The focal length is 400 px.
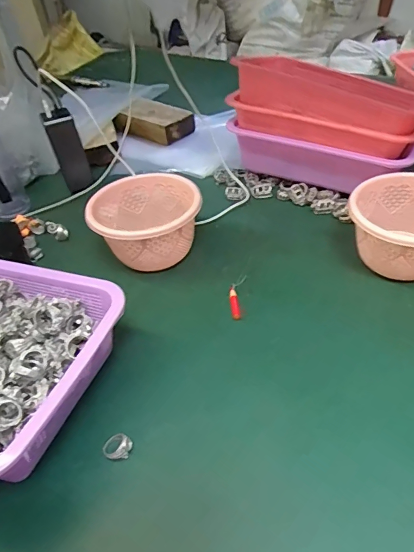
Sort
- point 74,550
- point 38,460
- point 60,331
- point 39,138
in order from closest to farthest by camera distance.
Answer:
1. point 74,550
2. point 38,460
3. point 60,331
4. point 39,138

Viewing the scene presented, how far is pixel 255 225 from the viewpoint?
0.640 meters

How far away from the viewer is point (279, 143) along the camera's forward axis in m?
0.657

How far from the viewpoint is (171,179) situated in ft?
1.986

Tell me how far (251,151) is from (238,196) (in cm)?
8.1

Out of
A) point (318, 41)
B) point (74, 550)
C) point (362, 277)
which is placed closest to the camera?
point (74, 550)

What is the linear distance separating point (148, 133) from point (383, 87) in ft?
1.568

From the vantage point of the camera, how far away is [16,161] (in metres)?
0.765

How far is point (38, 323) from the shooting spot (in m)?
0.430

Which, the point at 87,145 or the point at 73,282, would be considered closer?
the point at 73,282

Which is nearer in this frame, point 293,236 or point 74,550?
point 74,550

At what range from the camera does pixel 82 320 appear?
0.442m

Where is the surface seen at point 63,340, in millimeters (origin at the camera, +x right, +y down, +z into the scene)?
(-145, 66, 417)

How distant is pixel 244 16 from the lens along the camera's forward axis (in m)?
1.884

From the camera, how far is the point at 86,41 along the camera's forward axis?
1.835 m

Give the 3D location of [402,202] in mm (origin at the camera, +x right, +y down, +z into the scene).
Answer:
(272, -101, 552)

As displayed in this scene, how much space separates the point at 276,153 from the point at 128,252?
0.309 metres

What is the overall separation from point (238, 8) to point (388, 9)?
662 millimetres

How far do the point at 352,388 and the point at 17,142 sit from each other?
69.3cm

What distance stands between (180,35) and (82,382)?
2.336 metres

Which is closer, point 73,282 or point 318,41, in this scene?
point 73,282

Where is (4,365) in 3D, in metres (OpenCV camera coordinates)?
(-0.193, 0.087, 0.396)

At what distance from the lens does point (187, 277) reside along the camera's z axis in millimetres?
573
